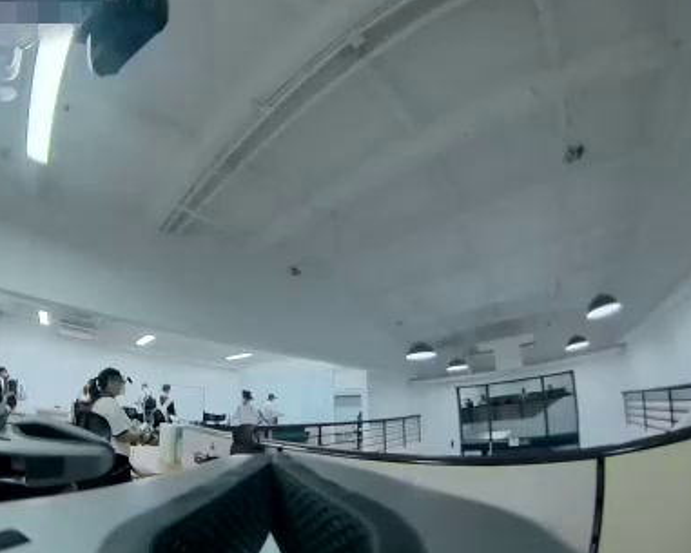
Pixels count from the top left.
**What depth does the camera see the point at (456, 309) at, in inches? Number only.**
249.5

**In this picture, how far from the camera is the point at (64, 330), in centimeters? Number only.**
391.0

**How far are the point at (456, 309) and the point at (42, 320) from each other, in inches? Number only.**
369.4

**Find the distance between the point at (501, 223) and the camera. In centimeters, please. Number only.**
391.8

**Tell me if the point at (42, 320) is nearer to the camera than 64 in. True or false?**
false

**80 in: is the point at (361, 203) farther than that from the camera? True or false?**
true

